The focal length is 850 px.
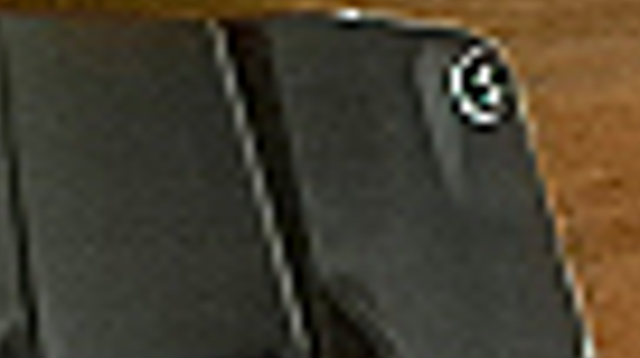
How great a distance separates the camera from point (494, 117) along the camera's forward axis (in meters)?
0.675

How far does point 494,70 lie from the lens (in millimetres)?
679

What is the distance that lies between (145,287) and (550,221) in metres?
0.332

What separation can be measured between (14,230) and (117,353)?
0.321ft

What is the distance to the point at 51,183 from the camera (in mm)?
503

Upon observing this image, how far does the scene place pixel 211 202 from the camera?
560 mm

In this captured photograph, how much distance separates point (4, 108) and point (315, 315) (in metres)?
0.233

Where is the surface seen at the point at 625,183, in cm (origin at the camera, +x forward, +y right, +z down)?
(116.8, 37.7, 0.3)

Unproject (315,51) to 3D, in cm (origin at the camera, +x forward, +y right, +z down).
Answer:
(60.0, -0.5, -8.9)

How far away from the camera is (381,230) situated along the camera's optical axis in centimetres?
59.4

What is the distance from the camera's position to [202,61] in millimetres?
597

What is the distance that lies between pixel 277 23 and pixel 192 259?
0.572 ft

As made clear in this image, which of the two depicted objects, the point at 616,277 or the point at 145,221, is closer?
the point at 145,221

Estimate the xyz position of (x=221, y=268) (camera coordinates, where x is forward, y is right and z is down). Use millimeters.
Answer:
(548, -64, 57)

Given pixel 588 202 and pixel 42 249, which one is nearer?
pixel 42 249

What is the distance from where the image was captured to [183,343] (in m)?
0.518

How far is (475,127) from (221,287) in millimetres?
240

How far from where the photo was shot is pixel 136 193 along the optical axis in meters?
0.532

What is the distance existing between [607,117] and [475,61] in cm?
54.7

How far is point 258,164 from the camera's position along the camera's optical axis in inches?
22.95
